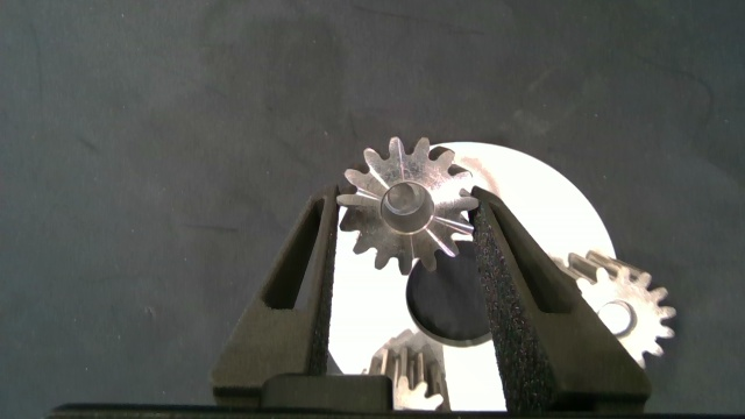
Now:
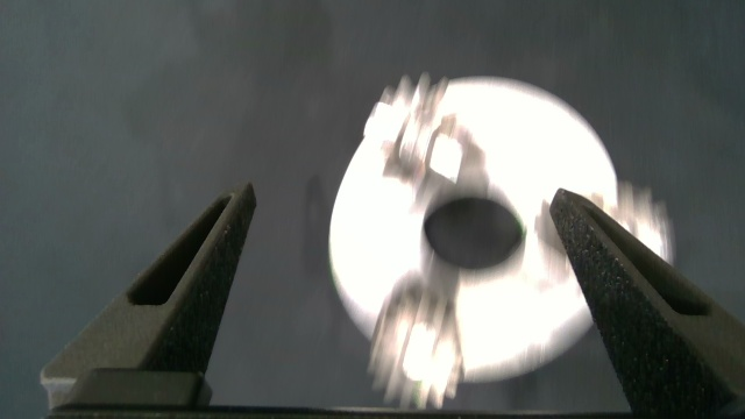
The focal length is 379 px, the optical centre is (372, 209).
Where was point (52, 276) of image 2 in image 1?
[22, 316]
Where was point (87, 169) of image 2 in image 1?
[64, 206]
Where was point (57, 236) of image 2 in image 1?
[29, 275]
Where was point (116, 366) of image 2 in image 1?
on the gripper
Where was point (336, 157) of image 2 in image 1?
hidden
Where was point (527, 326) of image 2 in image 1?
hidden
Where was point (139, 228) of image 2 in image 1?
[115, 268]
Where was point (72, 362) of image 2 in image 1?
on the gripper
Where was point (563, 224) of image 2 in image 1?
on the gripper
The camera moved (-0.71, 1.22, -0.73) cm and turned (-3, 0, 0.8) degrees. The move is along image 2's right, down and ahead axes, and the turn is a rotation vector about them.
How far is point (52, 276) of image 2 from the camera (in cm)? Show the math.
Same point in image 1: (22, 316)
Lens distortion: small
With the camera's turn undone = (22, 316) rotated by (3, 0, -0.8) degrees = (28, 300)
Shift in x = 28 - 52 = -24 px
Pixels from centre = 28 - 372 = -344 px
Depth = (focal length · move right - pixels from centre · move ahead) / shift = (379 · (-0.71) - (-344) · (-0.73)) / (-24) = (-269.09 - 251.12) / (-24) = -520.21 / (-24) = 21.7 cm
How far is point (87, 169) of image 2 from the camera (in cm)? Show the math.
Same point in image 1: (64, 206)
Lens distortion: small
With the camera's turn undone = (64, 206) rotated by (3, 0, -0.8) degrees = (63, 190)
Shift in x = 63 - 87 = -24 px
Pixels from centre = 63 - 372 = -309 px
Depth = (focal length · move right - pixels from centre · move ahead) / shift = (379 · (-0.71) - (-309) · (-0.73)) / (-24) = (-269.09 - 225.57) / (-24) = -494.66 / (-24) = 20.6 cm
